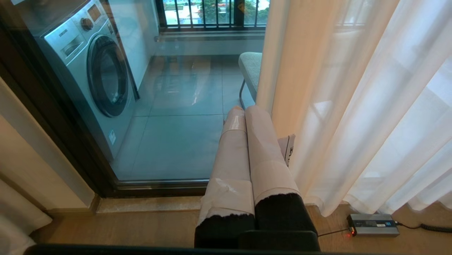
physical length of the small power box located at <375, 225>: 23 cm
